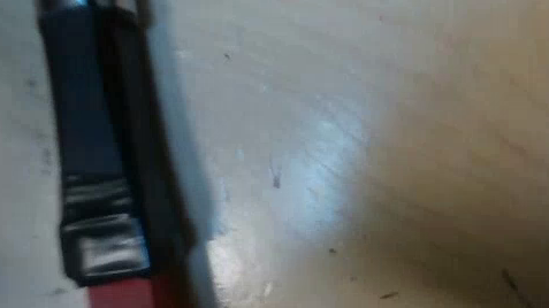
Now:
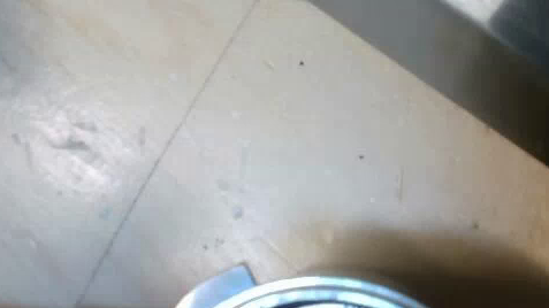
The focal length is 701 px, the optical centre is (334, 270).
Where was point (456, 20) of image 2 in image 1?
out of view
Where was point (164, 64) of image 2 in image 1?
out of view
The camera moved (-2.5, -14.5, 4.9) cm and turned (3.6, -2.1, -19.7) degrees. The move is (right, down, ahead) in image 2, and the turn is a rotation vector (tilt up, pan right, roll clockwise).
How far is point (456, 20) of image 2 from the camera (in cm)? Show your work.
Match in image 1: out of view, so can't triangulate
Depth ≈ 8.7 cm
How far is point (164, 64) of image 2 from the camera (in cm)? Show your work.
Match in image 1: out of view, so can't triangulate
Depth ≈ 14.4 cm
